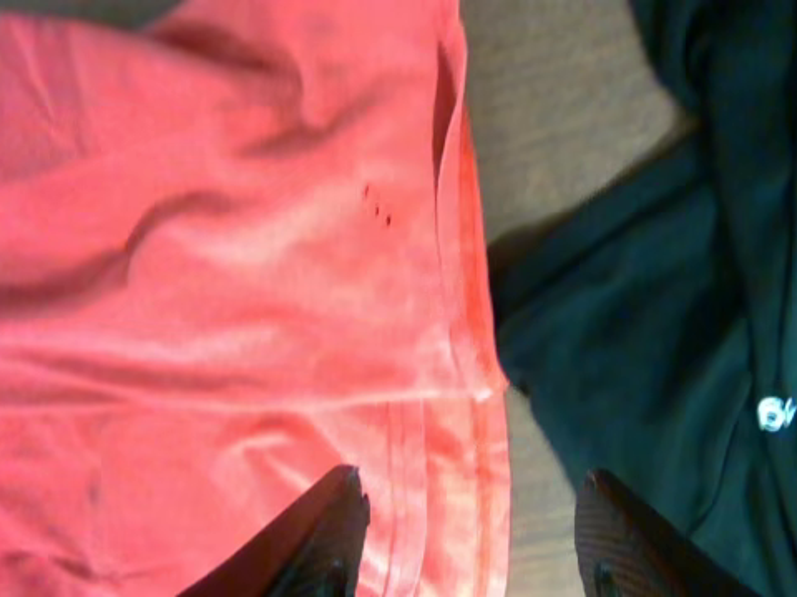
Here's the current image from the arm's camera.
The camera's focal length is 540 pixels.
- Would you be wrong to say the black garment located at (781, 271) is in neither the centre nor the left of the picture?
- No
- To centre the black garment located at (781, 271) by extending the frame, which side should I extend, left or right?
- Right
